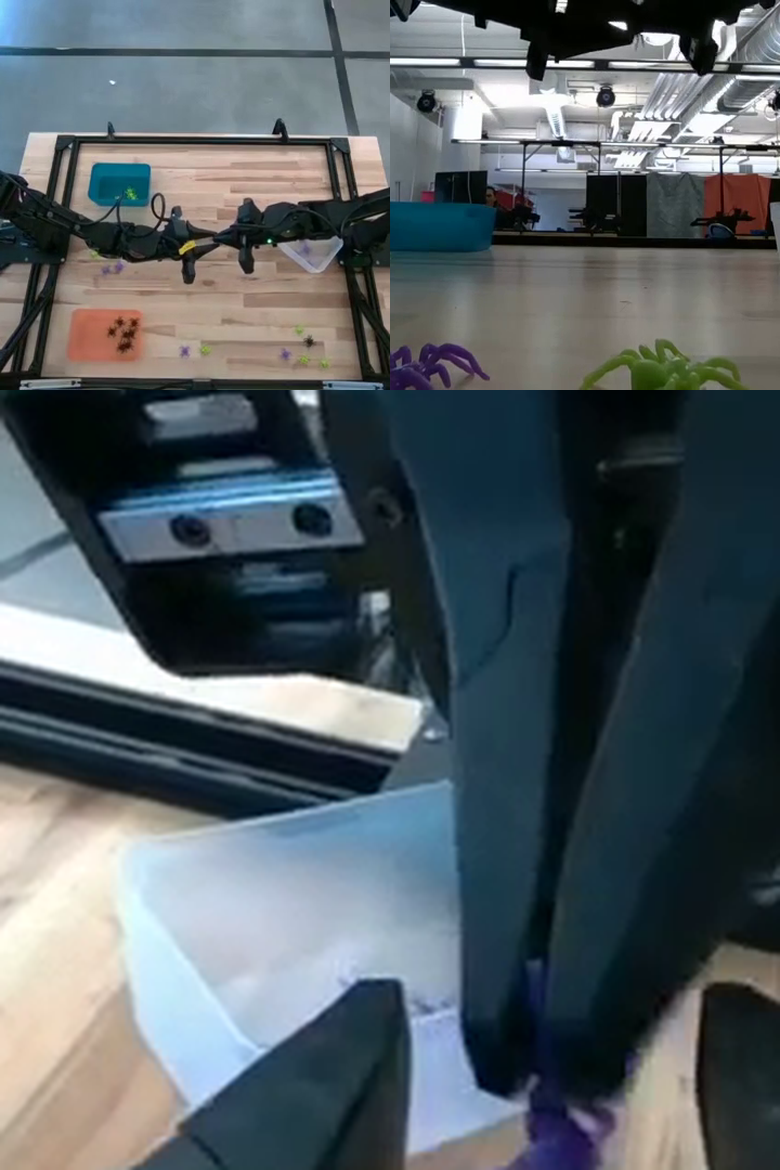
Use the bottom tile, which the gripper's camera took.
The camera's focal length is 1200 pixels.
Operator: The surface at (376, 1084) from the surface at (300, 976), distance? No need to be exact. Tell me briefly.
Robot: Straight line: 16 inches.
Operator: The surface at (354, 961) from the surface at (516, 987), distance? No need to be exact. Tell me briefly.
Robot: Straight line: 16 inches.
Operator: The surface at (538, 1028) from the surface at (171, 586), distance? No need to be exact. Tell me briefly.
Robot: Straight line: 5 inches.
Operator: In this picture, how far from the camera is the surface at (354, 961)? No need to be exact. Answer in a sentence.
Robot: It's roughly 19 inches from the lens.
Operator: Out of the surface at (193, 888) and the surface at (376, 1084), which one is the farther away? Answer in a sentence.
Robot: It's the surface at (193, 888).
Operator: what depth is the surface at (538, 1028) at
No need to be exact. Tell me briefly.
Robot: Somewhere near 4 inches.
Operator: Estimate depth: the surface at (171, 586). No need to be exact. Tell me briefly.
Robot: Depth: 8 inches.
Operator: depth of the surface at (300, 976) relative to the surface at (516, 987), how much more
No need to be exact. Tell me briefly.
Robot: Approximately 15 inches.
